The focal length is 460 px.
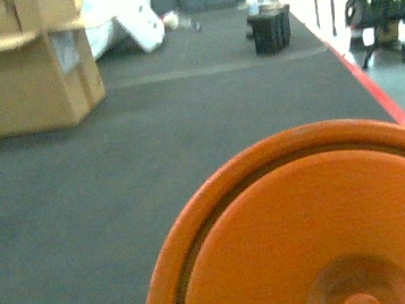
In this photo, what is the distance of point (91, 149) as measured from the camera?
1.094m

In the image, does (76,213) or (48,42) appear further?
(48,42)

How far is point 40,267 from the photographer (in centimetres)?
69.7

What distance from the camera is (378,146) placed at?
2.76 inches

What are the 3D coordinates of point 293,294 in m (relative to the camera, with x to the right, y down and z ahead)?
(0.015, 0.024, 0.074)

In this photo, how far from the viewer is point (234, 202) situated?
0.075 meters

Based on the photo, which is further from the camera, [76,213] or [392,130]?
[76,213]

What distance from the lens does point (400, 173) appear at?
0.226ft

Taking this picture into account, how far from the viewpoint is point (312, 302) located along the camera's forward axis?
0.074 metres

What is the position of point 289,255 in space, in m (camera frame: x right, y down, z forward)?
(0.015, 0.017, 0.075)

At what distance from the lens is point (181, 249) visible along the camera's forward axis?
75 millimetres

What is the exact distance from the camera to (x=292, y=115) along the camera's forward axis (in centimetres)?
104.7

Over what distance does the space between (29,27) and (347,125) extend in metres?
1.251

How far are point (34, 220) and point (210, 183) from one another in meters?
0.819

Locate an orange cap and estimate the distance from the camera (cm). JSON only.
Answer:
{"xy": [364, 293], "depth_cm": 7.3}

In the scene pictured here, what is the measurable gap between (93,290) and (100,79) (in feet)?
3.200
